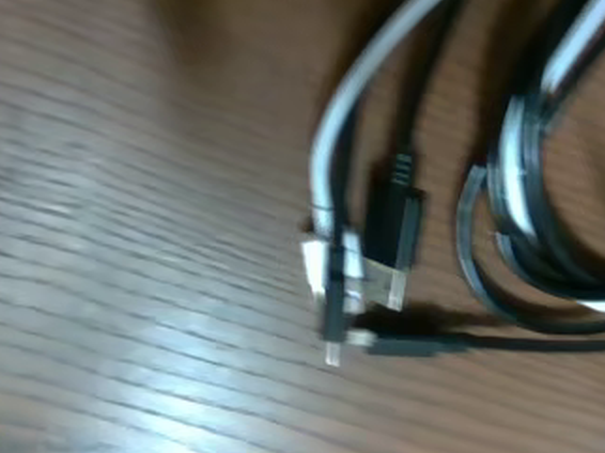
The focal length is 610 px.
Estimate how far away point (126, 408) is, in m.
0.183
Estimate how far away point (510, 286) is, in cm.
18.1
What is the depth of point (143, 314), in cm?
17.0
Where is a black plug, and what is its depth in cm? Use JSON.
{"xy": [395, 198], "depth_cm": 15.6}
